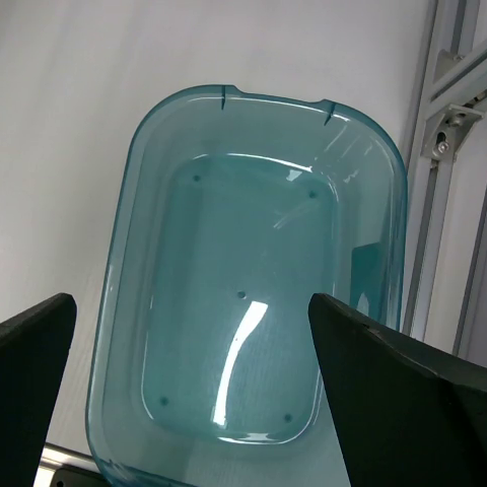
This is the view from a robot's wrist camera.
[request] Is the target, the teal bin near (260, 203), left or right of where the fingers are?
[reply] right
[request] How far must the jaws travel forward to reach the level of the teal bin near (260, 203) in m?
[reply] 0.234
